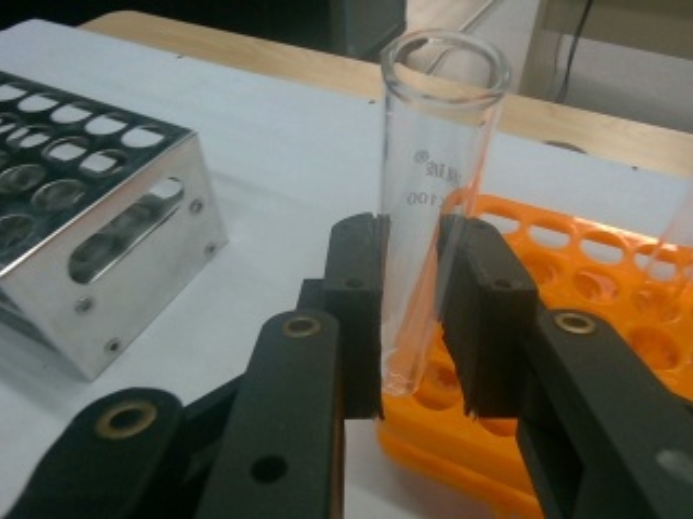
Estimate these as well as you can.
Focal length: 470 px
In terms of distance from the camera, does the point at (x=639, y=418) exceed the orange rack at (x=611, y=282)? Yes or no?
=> No
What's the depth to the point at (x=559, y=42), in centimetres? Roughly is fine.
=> 131 cm
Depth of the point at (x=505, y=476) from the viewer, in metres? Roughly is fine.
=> 0.14 m
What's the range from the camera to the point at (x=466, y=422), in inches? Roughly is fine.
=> 6 in
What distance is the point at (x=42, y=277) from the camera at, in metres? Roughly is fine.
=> 0.18 m
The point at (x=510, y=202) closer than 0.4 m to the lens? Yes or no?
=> Yes
